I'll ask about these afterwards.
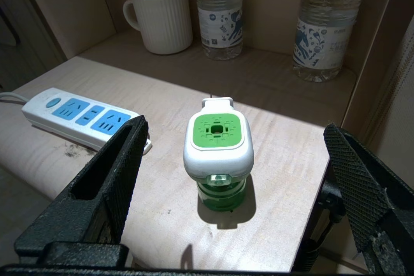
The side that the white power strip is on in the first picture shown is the left.
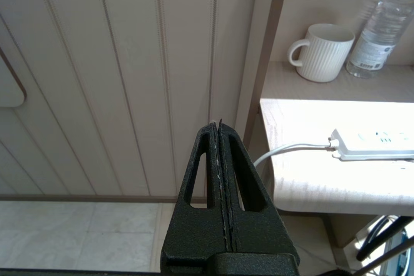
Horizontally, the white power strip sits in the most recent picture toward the right.
